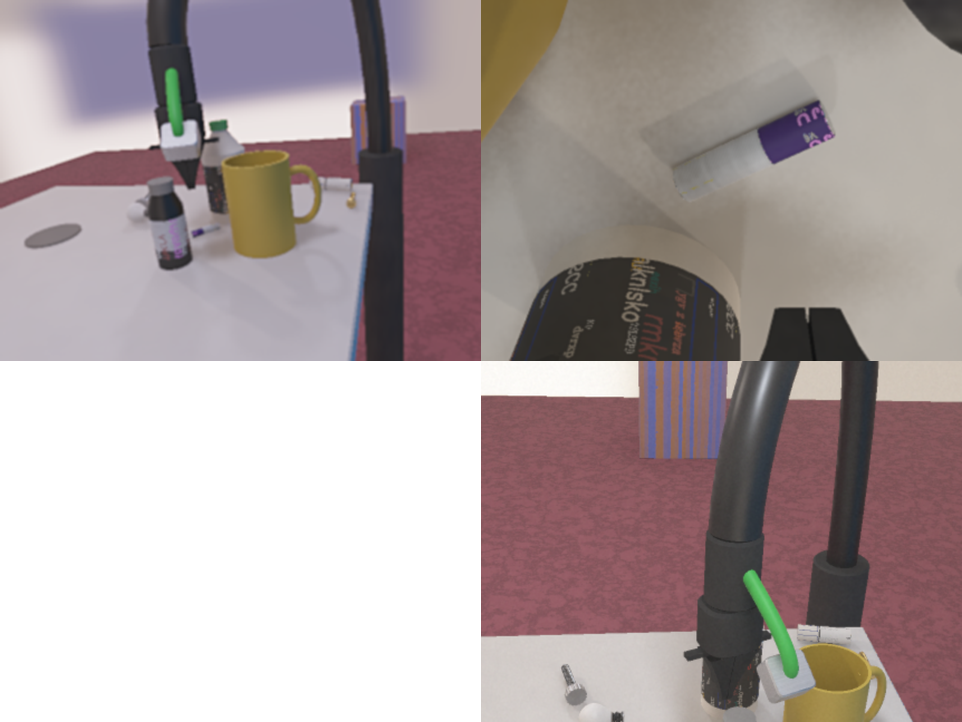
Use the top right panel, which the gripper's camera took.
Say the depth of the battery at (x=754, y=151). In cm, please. 15 cm
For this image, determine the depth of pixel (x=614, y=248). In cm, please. 17 cm
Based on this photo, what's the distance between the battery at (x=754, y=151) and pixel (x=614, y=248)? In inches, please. 2 in
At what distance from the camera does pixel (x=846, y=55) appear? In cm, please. 15 cm
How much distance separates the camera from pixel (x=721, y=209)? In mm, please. 174 mm
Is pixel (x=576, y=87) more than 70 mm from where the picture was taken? Yes
